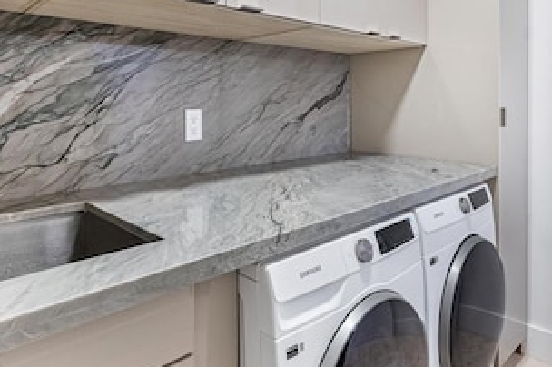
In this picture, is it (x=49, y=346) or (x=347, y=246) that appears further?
(x=347, y=246)

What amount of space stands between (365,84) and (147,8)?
1.36 m

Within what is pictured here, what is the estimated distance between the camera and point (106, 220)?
42.0 inches

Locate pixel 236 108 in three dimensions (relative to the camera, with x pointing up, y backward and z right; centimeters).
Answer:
(32, -169, -17)

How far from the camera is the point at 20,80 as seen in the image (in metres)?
1.11

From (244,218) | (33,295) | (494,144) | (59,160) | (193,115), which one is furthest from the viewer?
(494,144)

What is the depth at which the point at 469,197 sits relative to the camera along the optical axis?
1.56 metres

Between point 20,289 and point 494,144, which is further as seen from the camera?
point 494,144

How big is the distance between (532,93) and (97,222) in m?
1.99

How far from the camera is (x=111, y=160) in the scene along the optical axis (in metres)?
1.34

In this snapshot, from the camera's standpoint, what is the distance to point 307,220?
3.32 ft

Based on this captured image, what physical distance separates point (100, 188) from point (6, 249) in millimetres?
356

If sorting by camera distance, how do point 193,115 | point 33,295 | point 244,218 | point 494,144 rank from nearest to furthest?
1. point 33,295
2. point 244,218
3. point 193,115
4. point 494,144

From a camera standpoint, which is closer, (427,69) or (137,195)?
(137,195)

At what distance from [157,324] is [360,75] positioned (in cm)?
174

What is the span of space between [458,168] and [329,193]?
74cm

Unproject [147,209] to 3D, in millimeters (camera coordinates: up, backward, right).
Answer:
(-59, -1091, -341)

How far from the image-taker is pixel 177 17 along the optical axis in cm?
119

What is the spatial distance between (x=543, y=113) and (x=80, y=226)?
2.02 metres

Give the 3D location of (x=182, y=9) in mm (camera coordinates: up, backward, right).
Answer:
(501, -1111, -272)

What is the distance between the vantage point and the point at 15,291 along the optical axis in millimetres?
620

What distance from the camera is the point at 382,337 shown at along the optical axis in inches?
44.6

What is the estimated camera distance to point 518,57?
191cm
